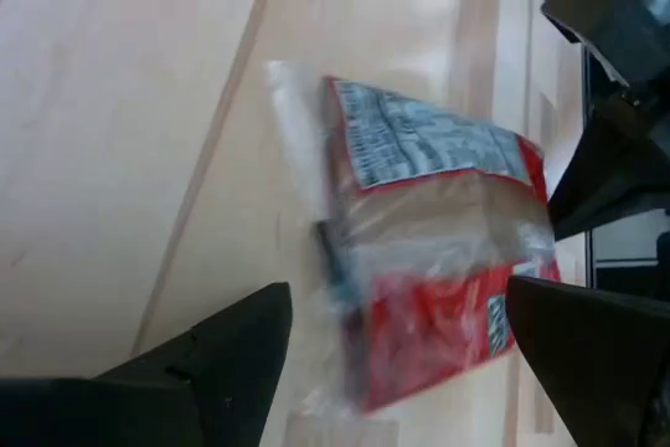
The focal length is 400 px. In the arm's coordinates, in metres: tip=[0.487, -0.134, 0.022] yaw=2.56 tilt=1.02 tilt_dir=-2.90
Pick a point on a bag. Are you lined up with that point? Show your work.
Bag: at (442, 260)
Going straight down, the gripper lands at: (372, 300)
Offset right in the image ≈ 0.025 m
Offset up in the image ≈ 0.015 m
Image right, in the arm's axes = (cos(yaw), sin(yaw)) = (cos(2.56), sin(2.56)) = (-0.836, 0.549)
Image up, in the arm's axes = (-sin(yaw), cos(yaw)) = (-0.549, -0.836)
Move = offset right × image right + offset up × image up = 0.025 × (-0.836, 0.549) + 0.015 × (-0.549, -0.836) = (-0.029, 0.001) m
New position = tip + move = (0.487, -0.134) + (-0.029, 0.001) = (0.458, -0.133) m
Length of the move = √((-0.029)² + 0.001²) = 0.029 m
Lined up (within 0.02 m)? 0.029 ≥ 0.02, so no
